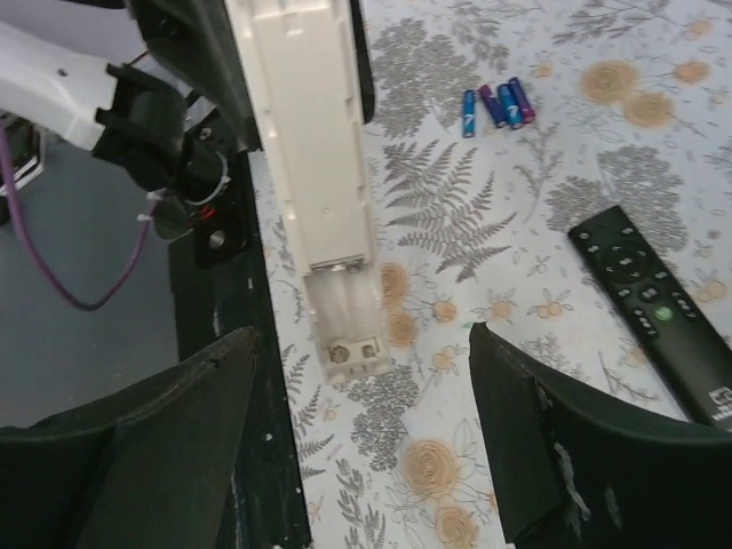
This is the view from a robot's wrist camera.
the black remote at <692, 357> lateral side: right
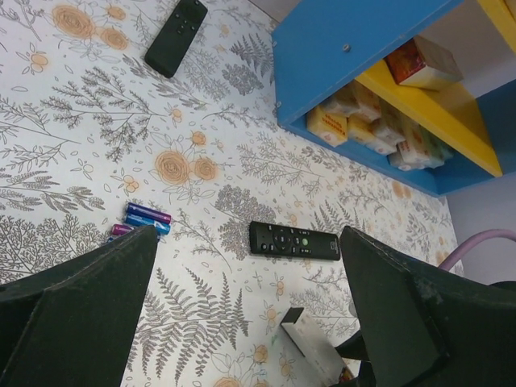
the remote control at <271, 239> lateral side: right
